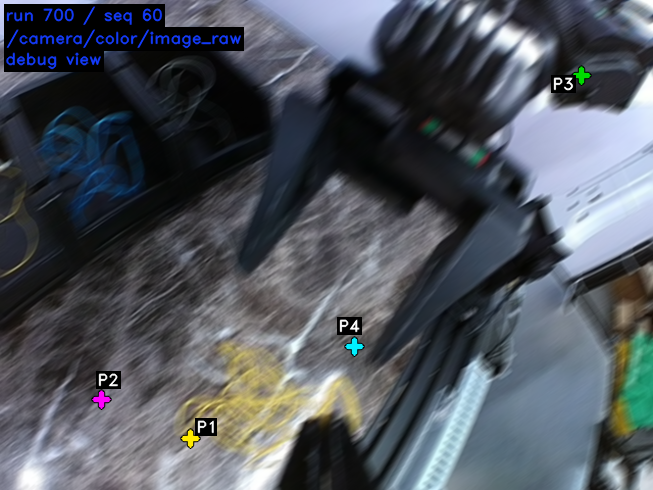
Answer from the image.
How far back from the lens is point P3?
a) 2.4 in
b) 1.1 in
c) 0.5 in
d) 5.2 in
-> d
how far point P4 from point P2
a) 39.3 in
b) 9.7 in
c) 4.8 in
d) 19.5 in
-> b
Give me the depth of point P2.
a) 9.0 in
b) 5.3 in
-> a
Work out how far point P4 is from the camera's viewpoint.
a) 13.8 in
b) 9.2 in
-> a
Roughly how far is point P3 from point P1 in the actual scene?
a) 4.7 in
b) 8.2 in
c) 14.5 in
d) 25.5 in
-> c
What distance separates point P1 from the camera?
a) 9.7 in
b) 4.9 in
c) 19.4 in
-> a
